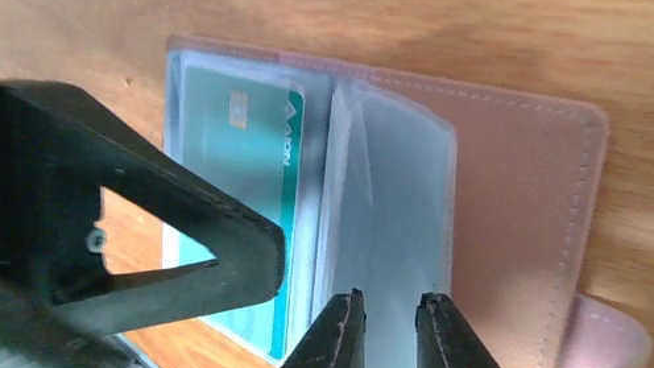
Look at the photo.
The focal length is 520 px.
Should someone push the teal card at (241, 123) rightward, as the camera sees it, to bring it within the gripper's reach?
yes
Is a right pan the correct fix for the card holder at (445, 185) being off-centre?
yes
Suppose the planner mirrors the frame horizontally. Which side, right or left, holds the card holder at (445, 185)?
left
